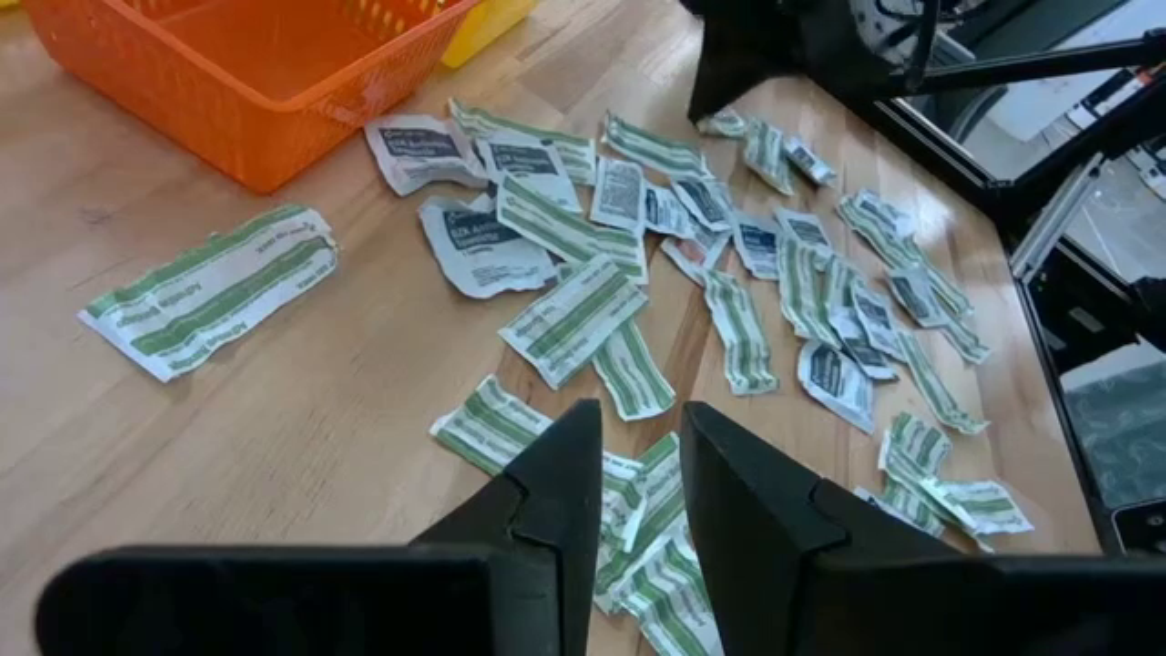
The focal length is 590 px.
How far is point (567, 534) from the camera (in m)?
0.06
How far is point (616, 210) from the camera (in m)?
0.34
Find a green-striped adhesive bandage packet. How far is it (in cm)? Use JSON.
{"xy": [201, 299], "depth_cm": 20.0}
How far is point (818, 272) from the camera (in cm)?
41.5
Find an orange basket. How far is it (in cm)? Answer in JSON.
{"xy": [288, 71], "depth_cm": 27.7}
